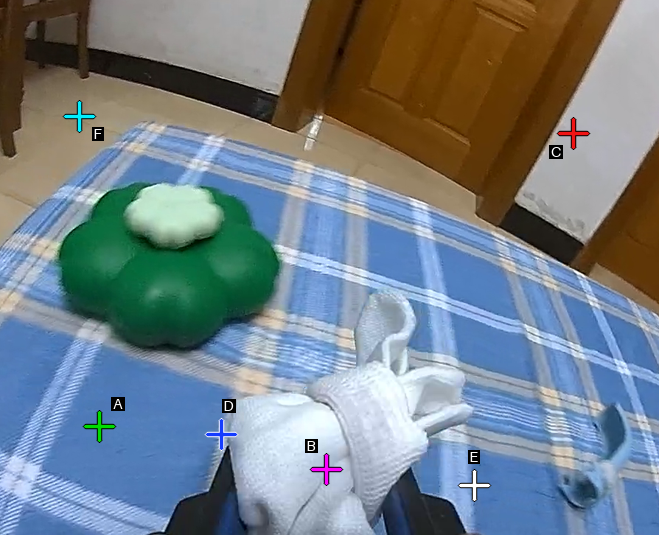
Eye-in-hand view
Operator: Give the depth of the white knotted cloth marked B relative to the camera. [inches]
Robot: 3.5 in
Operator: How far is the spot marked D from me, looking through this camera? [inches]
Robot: 5.8 in
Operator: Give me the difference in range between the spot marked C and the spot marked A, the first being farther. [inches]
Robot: 51.0 in
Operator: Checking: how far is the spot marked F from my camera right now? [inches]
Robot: 58.7 in
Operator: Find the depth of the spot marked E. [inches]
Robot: 6.2 in
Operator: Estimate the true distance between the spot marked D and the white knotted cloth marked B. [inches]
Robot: 2.8 in
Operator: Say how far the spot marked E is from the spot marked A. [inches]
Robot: 5.7 in
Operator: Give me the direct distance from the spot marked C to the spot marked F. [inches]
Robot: 71.5 in
